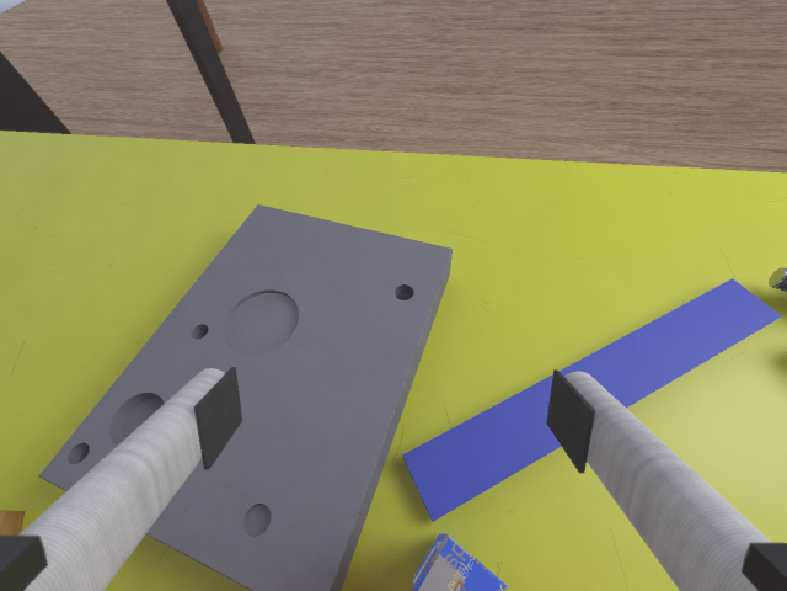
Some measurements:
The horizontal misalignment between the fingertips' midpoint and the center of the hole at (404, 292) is 3.7 inches.
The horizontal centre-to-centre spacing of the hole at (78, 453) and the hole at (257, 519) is 4.0 inches.
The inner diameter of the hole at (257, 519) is 0.5 inches.
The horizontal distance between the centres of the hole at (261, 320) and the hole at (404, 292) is 3.5 inches.
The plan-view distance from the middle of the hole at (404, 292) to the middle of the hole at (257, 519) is 5.4 inches.
